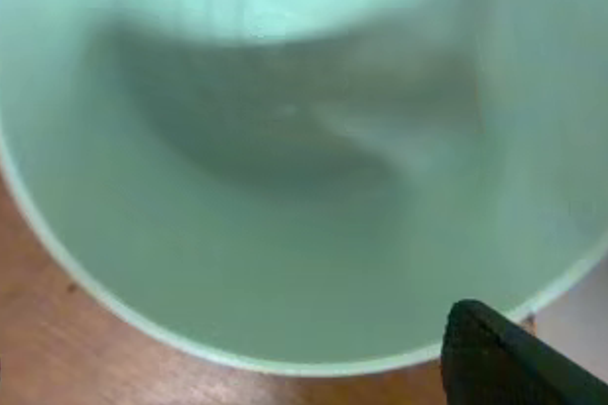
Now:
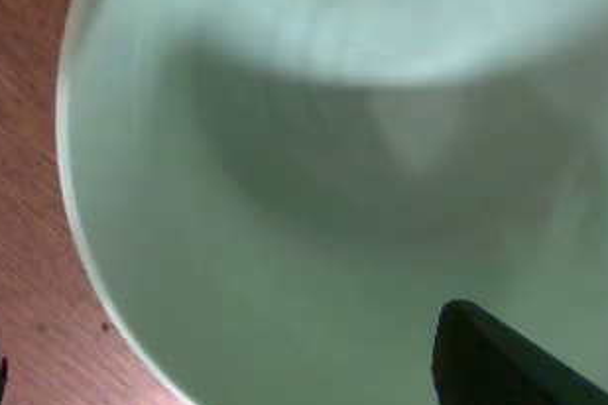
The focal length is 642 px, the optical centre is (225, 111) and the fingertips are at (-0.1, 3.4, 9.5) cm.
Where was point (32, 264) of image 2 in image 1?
[1, 239]
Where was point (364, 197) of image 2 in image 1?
[279, 143]
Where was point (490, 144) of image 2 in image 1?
[380, 83]
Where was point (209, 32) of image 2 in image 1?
[125, 12]
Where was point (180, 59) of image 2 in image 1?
[103, 40]
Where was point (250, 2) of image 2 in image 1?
out of view
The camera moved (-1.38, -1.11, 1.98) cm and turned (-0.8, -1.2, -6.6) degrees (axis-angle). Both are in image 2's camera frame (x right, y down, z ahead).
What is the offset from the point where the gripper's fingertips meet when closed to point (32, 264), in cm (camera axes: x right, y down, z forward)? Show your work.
Same point in image 1: (1, 239)
Lens distortion: small
Without the rotation = (1, 239) rotated by (0.8, 1.2, 6.6) degrees = (4, 203)
Parallax in y = 203 - 264 = -61 px
Pixels from centre = 203 - 111 = 92 px
Depth = (focal length · move down - pixels from centre · move ahead) / parallax = (642 · (-1.11) - 92 · 1.98) / (-61) = (-712.62 - 182.16) / (-61) = -894.78 / (-61) = 14.7 cm
Right of the camera = (x - centre x) · depth / focal length = (32 - 225) · 14.7 / 642 = -4.4 cm
Down from the camera = (y - centre y) · depth / focal length = (264 - 111) · 14.7 / 642 = 3.5 cm
From the fingertips = (right, down, depth) - fingertips = (-4.4, 3.5, 14.7) - (-0.1, 3.4, 9.5) = (-4.3, 0.1, 5.2) cm
If I closed now, would that point be between the fingertips? no
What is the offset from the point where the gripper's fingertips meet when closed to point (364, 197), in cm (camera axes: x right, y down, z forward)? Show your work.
Same point in image 1: (279, 143)
Lens distortion: small
Without the rotation = (279, 143) rotated by (0.8, 1.2, 6.6) degrees = (289, 141)
Parallax in x = 289 - 364 = -75 px
Pixels from centre = 289 - 225 = 64 px
Depth = (focal length · move right - pixels from centre · move ahead) / parallax = (642 · (-1.38) - 64 · 1.98) / (-75) = (-885.96 - 126.72) / (-75) = -1012.68 / (-75) = 13.5 cm
Right of the camera = (x - centre x) · depth / focal length = (364 - 225) · 13.5 / 642 = 2.9 cm
Down from the camera = (y - centre y) · depth / focal length = (197 - 111) · 13.5 / 642 = 1.8 cm
From the fingertips = (right, down, depth) - fingertips = (2.9, 1.8, 13.5) - (-0.1, 3.4, 9.5) = (3.0, -1.6, 4.0) cm
If I closed now, would that point be between the fingertips? no
